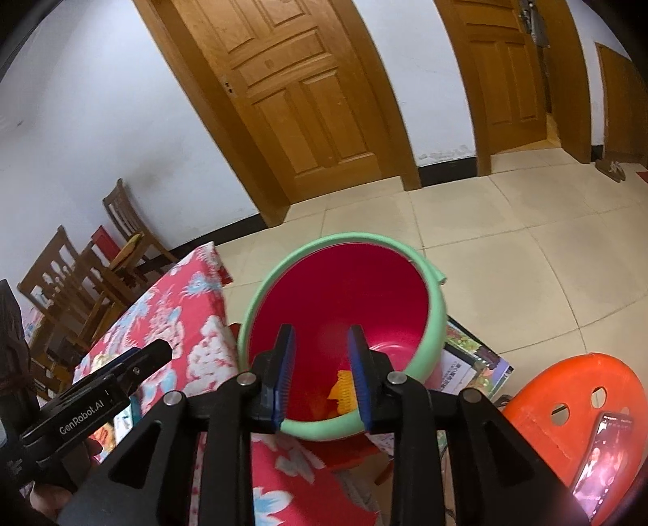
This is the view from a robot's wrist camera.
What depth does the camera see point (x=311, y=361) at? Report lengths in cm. Roughly 39.9 cm from the viewpoint.
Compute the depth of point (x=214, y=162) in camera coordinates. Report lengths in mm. Depth: 1314 mm.
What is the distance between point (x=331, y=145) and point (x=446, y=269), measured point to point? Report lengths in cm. I'd say 99.5 cm.
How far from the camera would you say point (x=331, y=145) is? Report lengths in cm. I'd estimate 137.0 cm.
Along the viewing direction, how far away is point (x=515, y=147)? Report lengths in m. I'd estimate 1.139 m.
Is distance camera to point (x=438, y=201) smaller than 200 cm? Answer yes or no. yes
